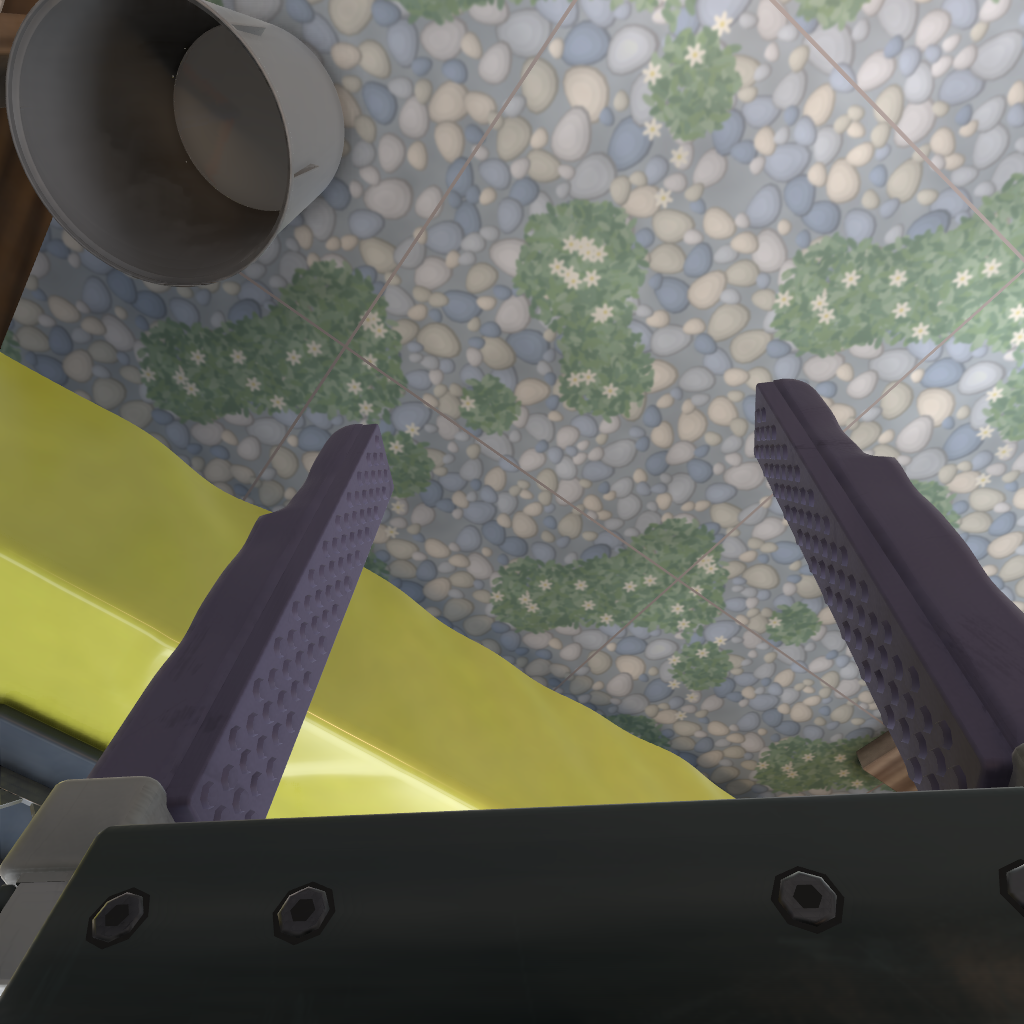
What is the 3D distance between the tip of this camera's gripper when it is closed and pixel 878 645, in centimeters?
8.5

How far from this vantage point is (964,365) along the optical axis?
96.9 centimetres

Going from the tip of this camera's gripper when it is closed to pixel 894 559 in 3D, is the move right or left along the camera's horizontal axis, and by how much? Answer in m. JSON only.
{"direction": "right", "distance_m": 0.039}

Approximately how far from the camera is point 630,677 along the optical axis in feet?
4.19

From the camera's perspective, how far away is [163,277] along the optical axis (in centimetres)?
70.4

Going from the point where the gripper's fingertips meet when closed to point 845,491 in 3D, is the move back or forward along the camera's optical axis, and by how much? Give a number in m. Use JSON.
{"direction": "back", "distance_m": 0.050}

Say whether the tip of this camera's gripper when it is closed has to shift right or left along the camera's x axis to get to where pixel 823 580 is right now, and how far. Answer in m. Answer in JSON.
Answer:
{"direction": "right", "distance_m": 0.038}

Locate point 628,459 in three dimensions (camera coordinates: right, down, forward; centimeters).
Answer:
(16.4, -7.4, 106.5)

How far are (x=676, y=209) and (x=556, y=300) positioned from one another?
0.579 ft

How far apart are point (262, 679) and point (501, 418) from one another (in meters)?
0.95

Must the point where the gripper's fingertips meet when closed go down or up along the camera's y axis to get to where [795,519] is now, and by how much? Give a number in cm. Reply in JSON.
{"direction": "down", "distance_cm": 1.8}

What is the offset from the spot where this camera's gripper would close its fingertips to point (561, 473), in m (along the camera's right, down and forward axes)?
(0.059, -0.039, 0.916)

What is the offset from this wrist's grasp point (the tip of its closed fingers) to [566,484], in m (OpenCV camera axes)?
(0.067, -0.023, 0.925)

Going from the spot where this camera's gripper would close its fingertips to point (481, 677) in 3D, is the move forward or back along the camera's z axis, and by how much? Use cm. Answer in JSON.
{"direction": "forward", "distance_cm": 26.7}

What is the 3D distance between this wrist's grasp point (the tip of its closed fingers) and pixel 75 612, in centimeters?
25.4

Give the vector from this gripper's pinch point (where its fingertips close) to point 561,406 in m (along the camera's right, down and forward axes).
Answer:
(0.056, -0.127, 0.863)

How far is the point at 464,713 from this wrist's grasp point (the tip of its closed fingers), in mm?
266

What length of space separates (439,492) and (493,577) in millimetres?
170

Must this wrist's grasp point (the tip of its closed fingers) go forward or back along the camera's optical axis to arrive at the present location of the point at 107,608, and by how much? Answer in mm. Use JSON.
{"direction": "forward", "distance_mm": 149}

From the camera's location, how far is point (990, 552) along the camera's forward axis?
3.641 feet
